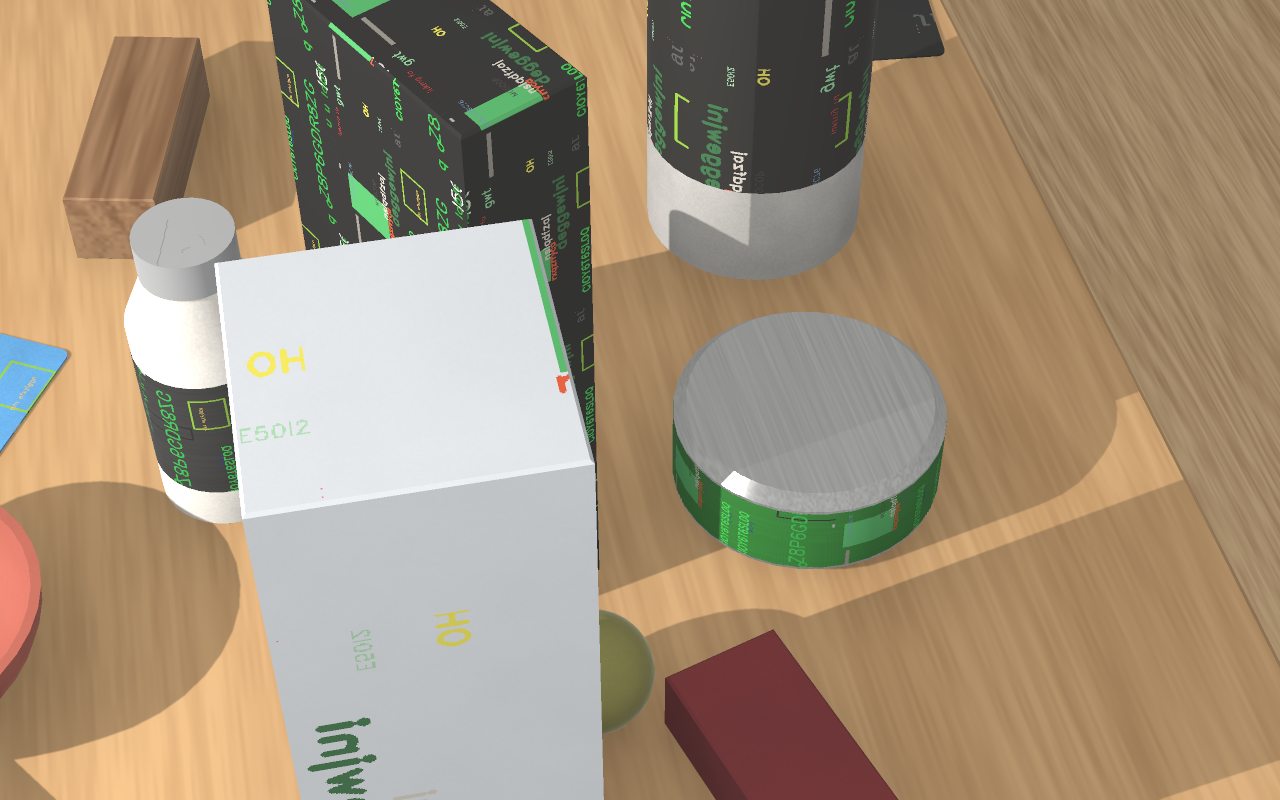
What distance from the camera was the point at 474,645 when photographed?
46.6 cm

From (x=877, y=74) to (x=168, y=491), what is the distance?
32.2 cm

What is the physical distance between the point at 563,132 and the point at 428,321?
102mm

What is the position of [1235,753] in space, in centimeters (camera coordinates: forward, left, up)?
(63.1, -17.1, -10.2)

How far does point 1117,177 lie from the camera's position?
1.741 meters

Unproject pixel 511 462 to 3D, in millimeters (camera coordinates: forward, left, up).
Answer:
(431, 25, -12)

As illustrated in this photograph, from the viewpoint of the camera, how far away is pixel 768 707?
61.3 cm

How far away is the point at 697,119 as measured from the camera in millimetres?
721

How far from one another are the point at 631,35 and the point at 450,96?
1.115ft

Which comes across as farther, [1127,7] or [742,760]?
[1127,7]

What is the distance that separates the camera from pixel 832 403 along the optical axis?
0.677 m

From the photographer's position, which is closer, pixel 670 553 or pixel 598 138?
pixel 670 553

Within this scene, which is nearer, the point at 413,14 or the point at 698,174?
the point at 413,14

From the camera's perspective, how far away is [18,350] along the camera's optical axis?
0.742 metres

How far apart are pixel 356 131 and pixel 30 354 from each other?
22.4 centimetres

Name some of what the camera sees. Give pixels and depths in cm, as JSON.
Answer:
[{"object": "bottle", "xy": [185, 352], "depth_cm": 63.7}, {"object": "block", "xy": [136, 140], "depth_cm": 77.4}]

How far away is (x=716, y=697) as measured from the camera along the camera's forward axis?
61.5cm

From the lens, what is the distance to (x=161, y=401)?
65.4 cm
